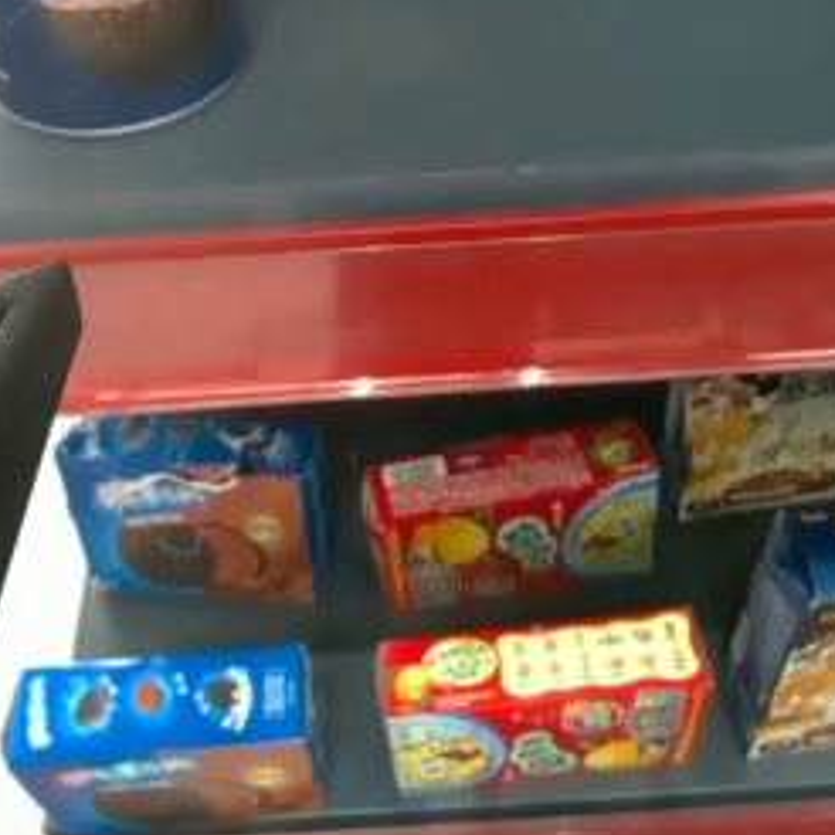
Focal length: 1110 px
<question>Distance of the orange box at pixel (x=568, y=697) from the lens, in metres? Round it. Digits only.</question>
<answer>0.49</answer>
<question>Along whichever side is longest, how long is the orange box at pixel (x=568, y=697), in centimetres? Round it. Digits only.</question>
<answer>15</answer>
